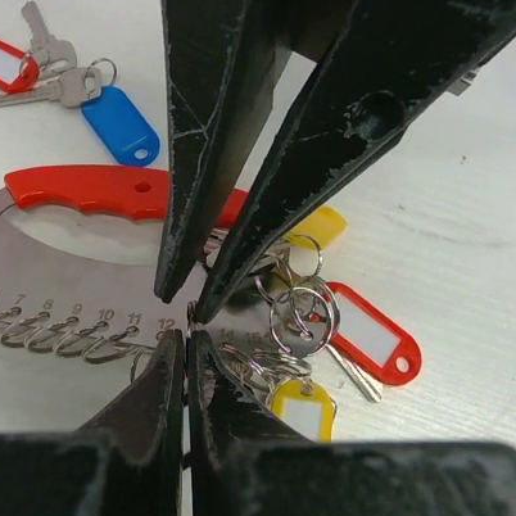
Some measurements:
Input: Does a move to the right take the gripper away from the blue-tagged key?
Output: Yes.
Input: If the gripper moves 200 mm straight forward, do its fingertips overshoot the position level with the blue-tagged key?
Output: Yes.
